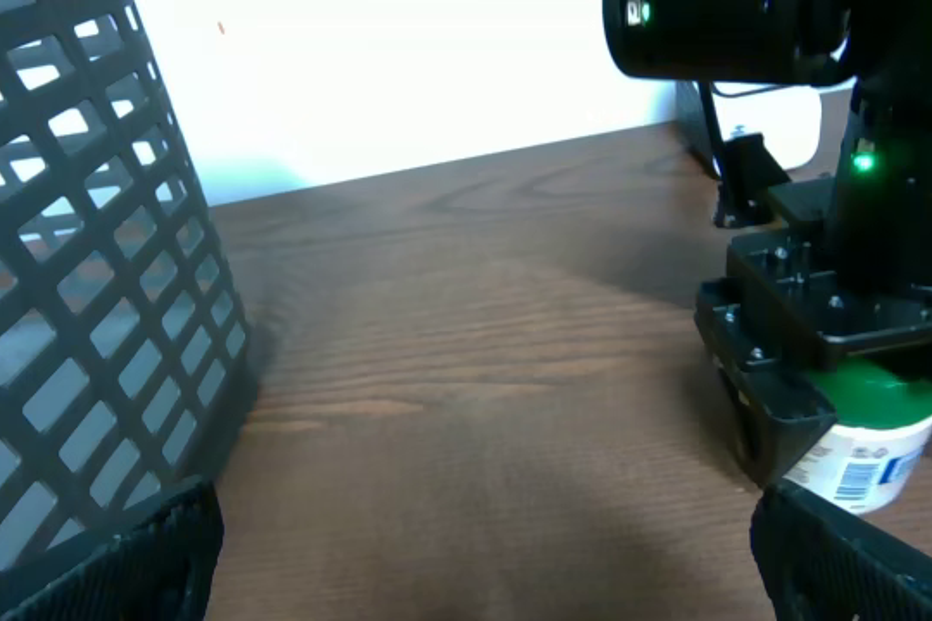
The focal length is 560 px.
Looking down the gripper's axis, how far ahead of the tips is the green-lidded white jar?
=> about 0.093 m
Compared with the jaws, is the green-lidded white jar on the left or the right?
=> right
